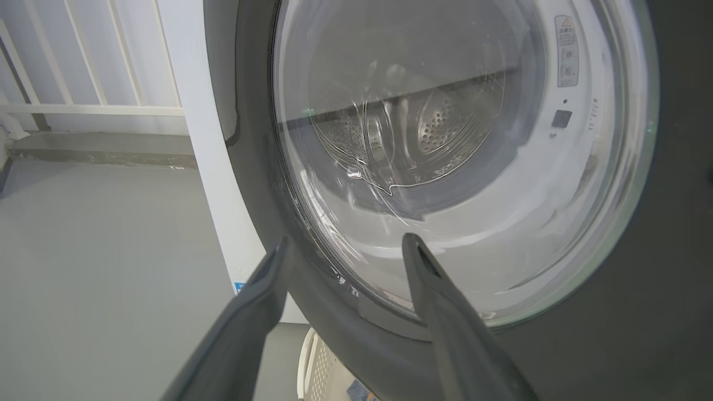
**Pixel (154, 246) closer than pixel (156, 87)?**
yes

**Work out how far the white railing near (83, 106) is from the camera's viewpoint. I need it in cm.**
113.0 cm

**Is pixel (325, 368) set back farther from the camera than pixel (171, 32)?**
yes

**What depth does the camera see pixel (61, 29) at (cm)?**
96.9 cm

